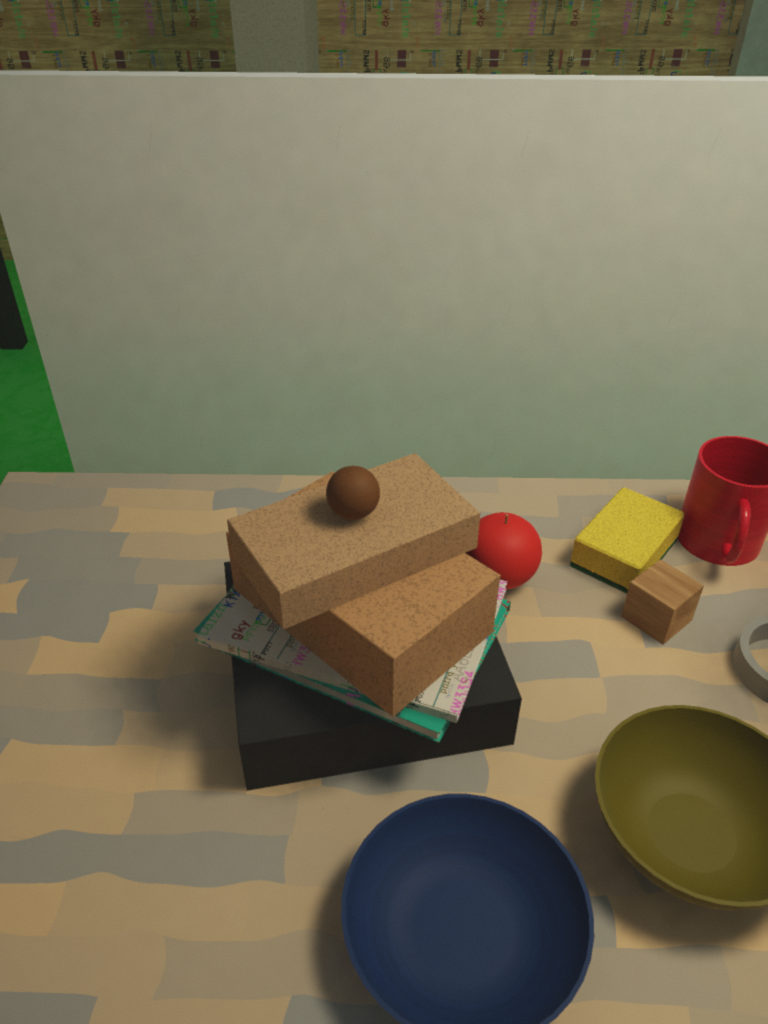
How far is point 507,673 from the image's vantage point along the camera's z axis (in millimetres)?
666

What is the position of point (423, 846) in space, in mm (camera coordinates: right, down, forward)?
(29, 242, 604)

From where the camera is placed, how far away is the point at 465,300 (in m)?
1.031

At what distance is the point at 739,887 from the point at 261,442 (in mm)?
805

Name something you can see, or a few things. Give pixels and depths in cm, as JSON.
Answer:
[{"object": "mug", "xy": [727, 502], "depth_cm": 81.0}]

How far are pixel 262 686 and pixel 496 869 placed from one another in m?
0.220

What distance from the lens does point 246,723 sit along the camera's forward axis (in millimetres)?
628

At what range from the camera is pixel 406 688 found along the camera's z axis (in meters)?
0.601

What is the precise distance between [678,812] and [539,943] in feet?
0.510

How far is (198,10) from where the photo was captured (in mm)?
2875

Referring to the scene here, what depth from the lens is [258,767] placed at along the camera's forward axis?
636 millimetres

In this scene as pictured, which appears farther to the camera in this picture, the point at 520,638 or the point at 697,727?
the point at 520,638

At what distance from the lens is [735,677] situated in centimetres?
74.3

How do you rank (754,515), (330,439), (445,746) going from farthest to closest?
1. (330,439)
2. (754,515)
3. (445,746)

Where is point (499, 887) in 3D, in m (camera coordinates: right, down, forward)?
(0.082, 0.265, 0.591)

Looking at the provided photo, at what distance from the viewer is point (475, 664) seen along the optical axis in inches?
25.42

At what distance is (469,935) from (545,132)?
78.5cm

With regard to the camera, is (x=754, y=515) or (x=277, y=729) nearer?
(x=277, y=729)
